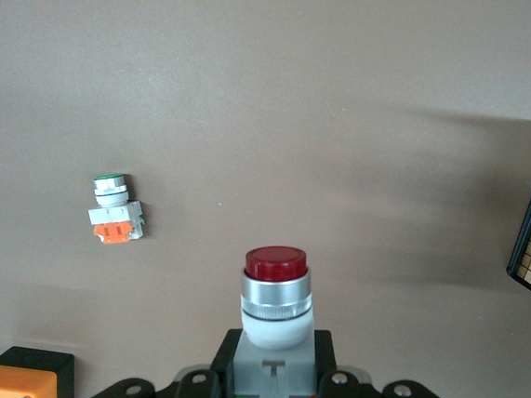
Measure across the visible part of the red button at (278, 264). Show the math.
Actual span ≈ 2.2 cm
Opposite edges: (246, 264), (306, 264)
Span in pixels = 306 - 246 = 60 px
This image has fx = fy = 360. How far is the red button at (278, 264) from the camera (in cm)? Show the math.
Depth = focal length · actual span / span in pixels = 360 · 2.2 / 60 = 13.2 cm
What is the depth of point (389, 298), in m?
0.388
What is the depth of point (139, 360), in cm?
40.5
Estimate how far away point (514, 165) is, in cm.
35.2
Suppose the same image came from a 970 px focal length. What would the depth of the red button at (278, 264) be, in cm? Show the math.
Depth = focal length · actual span / span in pixels = 970 · 2.2 / 60 = 35.6 cm
